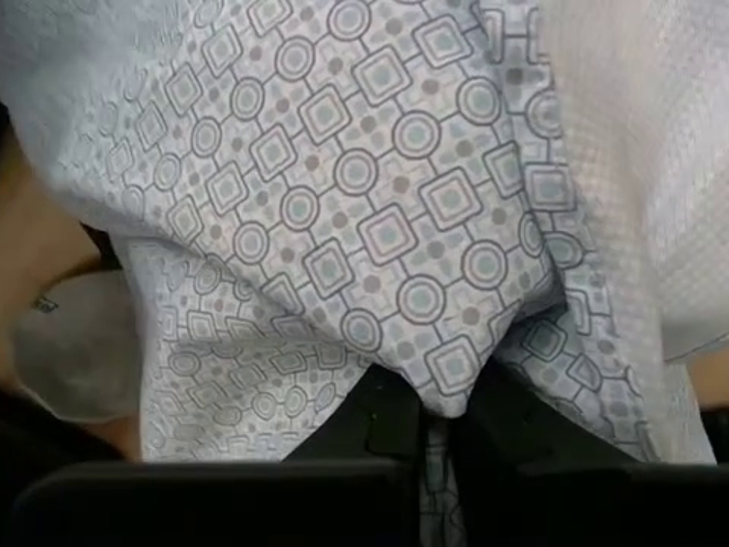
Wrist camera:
please estimate depth for pixel (53, 360)
(in millimetres)
251 mm.
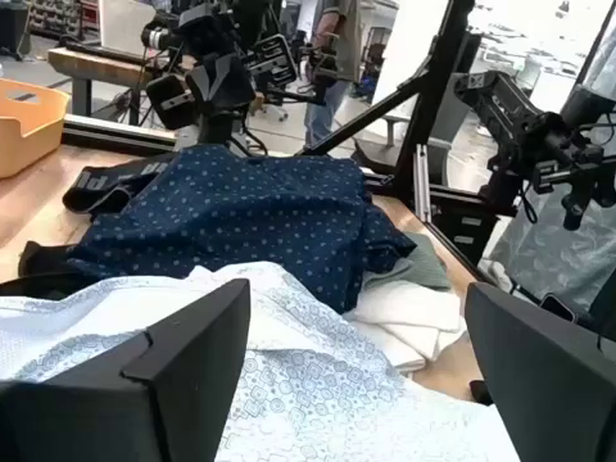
please estimate depth for pixel (594, 54)
(in millimetres)
2351 mm.
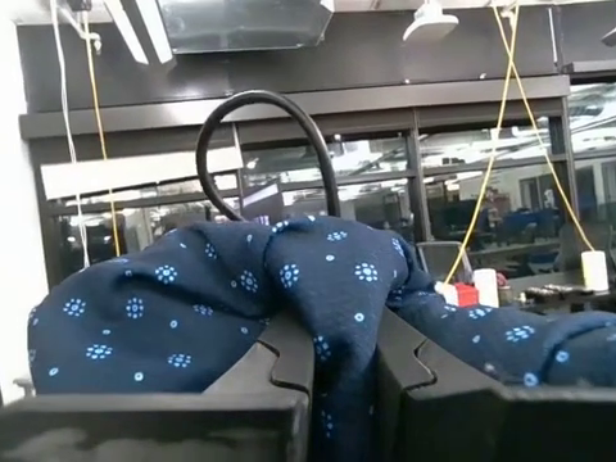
please estimate depth for pixel (265, 32)
(in millimetres)
3162 mm.
